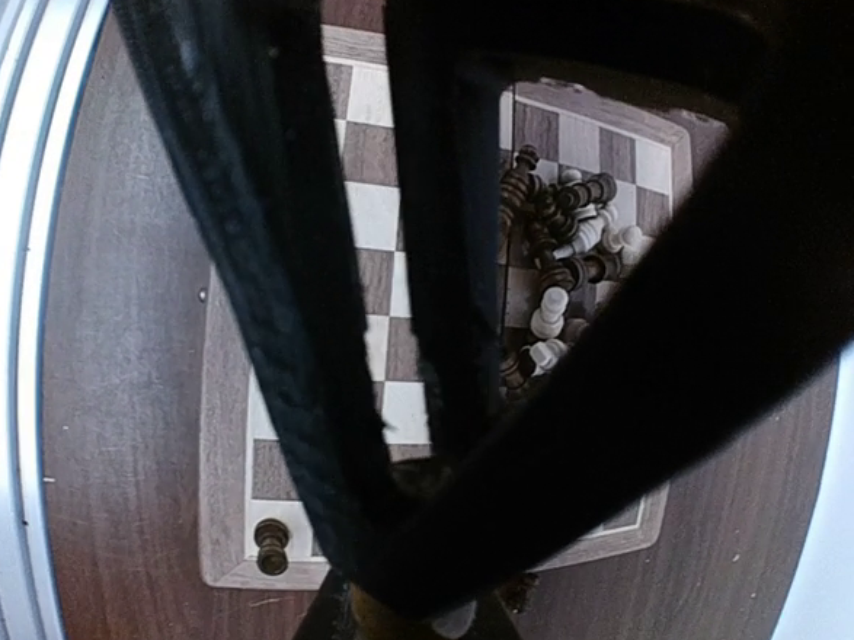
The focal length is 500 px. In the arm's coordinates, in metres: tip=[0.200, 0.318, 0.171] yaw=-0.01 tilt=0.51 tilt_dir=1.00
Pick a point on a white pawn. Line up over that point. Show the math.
White pawn: pixel (549, 316)
Where the gripper would land: (314, 423)
Gap right in the image ≈ 0.102 m
Gap up in the image ≈ 0.052 m
Image right, in the arm's axes = (cos(yaw), sin(yaw)) = (cos(-0.01), sin(-0.01)) = (1.000, -0.010)
Image up, in the arm's axes = (-sin(yaw), cos(yaw)) = (0.010, 1.000)
Move = gap right × image right + gap up × image up = 0.102 × (1.000, -0.010) + 0.052 × (0.010, 1.000) = (0.103, 0.051) m
Target = tip + move = (0.200, 0.318) + (0.103, 0.051) = (0.303, 0.369) m
Length of the move = √(0.103² + 0.051²) = 0.115 m
Lined up to begin with (within 0.02 m)? 0.115 ≥ 0.02, so no
